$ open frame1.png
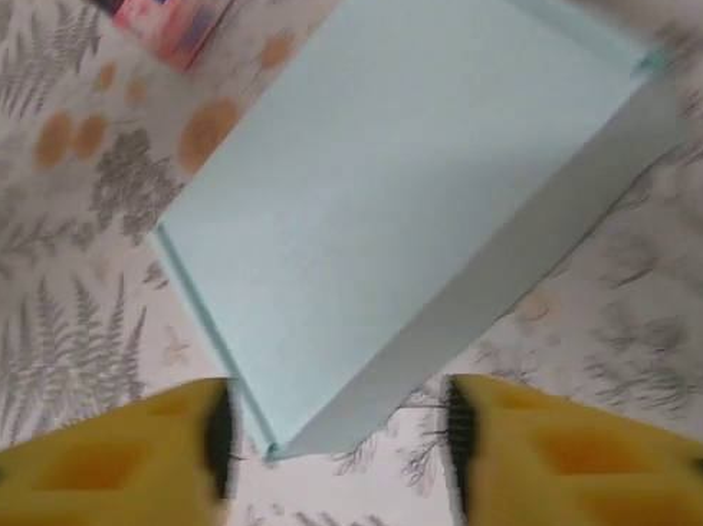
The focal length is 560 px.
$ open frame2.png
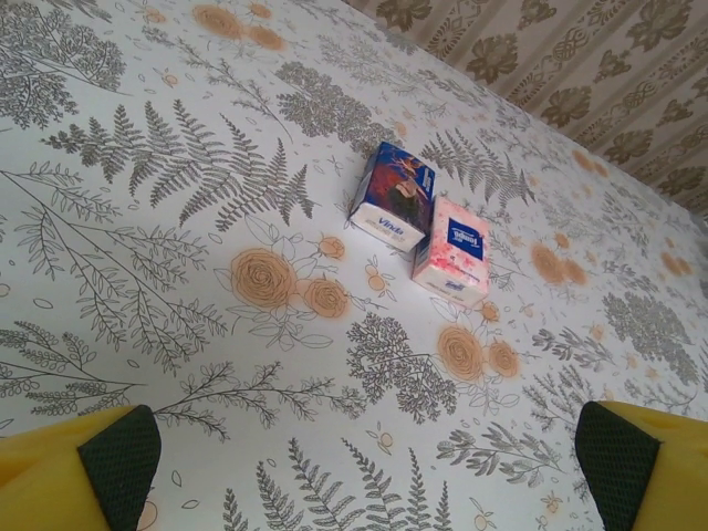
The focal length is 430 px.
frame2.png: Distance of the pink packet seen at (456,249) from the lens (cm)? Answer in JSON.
{"value_cm": 31.2}
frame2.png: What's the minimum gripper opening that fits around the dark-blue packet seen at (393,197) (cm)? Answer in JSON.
{"value_cm": 5.8}
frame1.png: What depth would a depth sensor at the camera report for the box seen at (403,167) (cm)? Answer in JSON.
{"value_cm": 16.4}
